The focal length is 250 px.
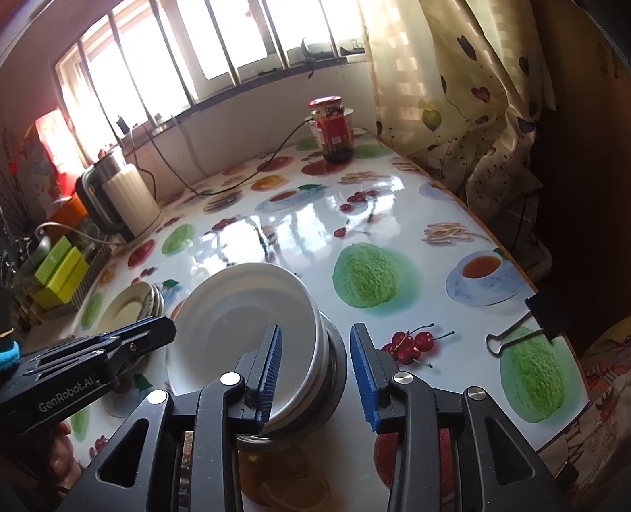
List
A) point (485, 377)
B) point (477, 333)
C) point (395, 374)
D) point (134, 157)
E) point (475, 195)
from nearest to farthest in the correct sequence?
point (395, 374) < point (485, 377) < point (477, 333) < point (475, 195) < point (134, 157)

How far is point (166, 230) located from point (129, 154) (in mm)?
360

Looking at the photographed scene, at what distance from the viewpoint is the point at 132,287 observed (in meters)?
0.311

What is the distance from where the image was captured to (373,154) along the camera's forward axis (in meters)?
0.482

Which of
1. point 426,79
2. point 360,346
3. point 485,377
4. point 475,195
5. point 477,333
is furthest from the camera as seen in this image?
point 475,195

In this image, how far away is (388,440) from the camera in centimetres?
13.8

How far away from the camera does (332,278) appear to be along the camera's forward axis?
268mm

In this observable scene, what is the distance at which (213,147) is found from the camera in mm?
629

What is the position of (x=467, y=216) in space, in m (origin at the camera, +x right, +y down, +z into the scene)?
(0.199, -0.053, 0.278)

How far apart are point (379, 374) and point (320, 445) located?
124 millimetres

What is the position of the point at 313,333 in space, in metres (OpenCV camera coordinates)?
(-0.001, 0.043, 0.132)

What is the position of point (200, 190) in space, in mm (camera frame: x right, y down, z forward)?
(-313, -181, 612)

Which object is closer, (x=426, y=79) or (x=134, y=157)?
(x=426, y=79)

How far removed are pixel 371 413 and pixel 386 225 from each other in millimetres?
265

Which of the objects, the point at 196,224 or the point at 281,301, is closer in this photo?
the point at 281,301

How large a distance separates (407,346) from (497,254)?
154 mm

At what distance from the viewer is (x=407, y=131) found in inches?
20.15

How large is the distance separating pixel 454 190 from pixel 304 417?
558mm

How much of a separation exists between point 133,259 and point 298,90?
0.594 m

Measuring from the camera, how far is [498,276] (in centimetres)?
20.6

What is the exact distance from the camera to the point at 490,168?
42.0 centimetres

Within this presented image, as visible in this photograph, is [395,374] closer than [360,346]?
Yes

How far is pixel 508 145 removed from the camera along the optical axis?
0.377m
